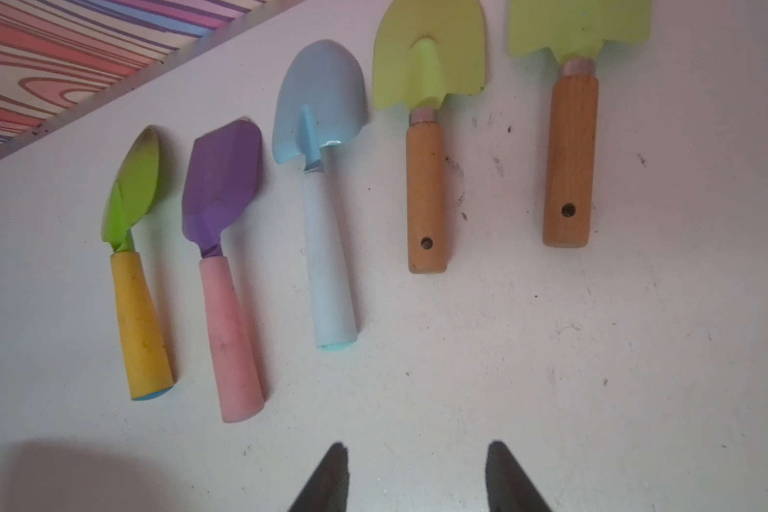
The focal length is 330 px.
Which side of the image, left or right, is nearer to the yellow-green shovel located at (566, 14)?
Right

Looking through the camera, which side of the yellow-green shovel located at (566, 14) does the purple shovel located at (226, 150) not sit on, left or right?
Right

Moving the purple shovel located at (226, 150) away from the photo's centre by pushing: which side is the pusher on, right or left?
Right

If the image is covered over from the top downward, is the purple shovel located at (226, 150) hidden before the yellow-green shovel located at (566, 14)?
No

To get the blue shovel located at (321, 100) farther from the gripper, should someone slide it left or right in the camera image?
Left

